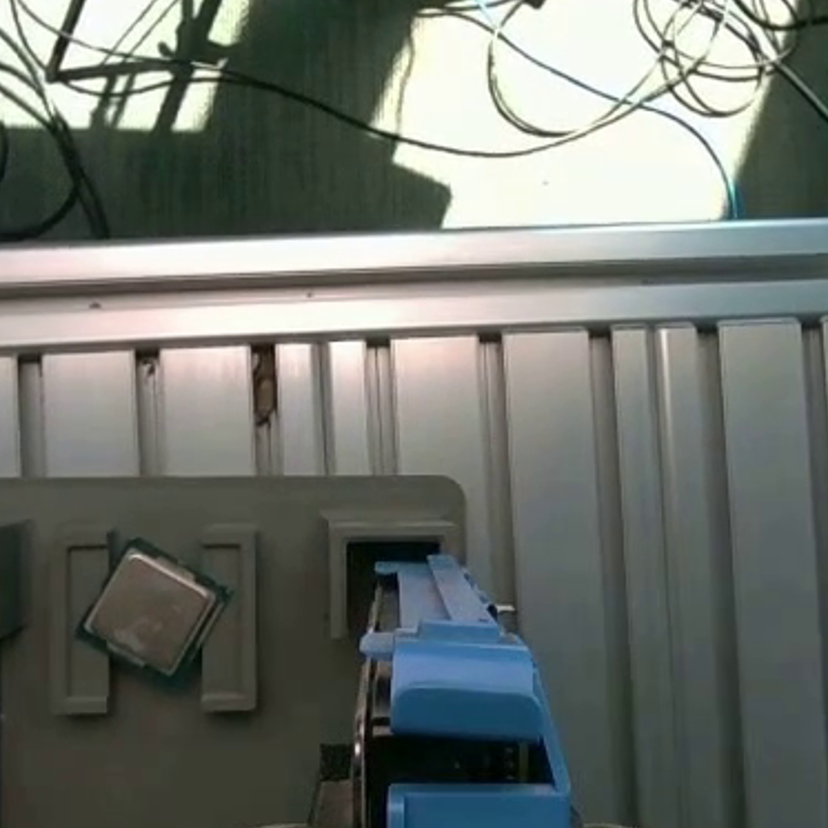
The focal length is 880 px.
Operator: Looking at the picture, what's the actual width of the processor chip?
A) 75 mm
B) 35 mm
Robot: B
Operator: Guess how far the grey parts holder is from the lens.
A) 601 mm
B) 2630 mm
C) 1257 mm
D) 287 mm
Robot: D
